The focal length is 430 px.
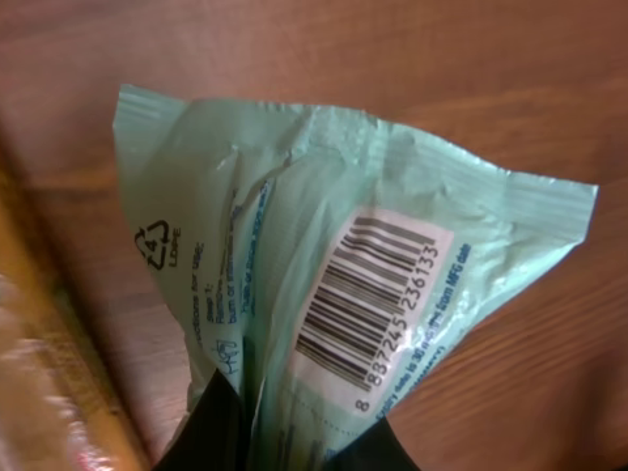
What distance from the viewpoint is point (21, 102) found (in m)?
0.194

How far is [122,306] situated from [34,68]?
0.425ft

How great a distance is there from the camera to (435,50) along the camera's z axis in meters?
0.268

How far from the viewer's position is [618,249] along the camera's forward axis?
1.194 ft

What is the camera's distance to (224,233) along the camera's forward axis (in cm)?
7.4

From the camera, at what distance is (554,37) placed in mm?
297

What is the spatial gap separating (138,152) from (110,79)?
0.155 metres

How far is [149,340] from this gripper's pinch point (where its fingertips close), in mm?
172

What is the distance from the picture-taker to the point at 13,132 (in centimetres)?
19.5

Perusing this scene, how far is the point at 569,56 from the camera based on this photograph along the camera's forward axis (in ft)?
1.001

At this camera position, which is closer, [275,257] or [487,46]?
[275,257]

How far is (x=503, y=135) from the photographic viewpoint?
29.9cm

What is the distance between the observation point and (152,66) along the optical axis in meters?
0.211

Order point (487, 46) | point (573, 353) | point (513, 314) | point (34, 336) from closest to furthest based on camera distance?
point (34, 336), point (487, 46), point (513, 314), point (573, 353)

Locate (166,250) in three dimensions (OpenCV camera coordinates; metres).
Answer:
(-0.028, 0.003, 0.078)

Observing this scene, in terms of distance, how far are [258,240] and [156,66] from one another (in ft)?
0.590

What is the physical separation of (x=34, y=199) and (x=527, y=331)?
35.5 centimetres

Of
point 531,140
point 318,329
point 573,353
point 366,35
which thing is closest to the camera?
point 318,329

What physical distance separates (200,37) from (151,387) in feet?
0.660

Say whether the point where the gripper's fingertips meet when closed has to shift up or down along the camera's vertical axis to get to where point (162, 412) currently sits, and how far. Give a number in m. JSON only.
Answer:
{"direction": "down", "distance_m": 0.075}

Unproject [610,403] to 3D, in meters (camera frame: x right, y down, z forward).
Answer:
(0.267, 0.152, 0.405)

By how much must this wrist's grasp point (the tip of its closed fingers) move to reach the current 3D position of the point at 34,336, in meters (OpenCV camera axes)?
(-0.112, 0.010, 0.079)

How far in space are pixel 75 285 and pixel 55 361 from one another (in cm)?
5.2

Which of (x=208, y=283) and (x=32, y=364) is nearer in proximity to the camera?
(x=208, y=283)

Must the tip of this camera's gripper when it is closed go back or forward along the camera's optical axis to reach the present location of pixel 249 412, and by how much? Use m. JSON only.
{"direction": "back", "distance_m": 0.025}

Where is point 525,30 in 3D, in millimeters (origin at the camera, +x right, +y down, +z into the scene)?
(137, -134, 288)

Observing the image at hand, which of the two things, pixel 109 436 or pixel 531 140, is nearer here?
pixel 109 436
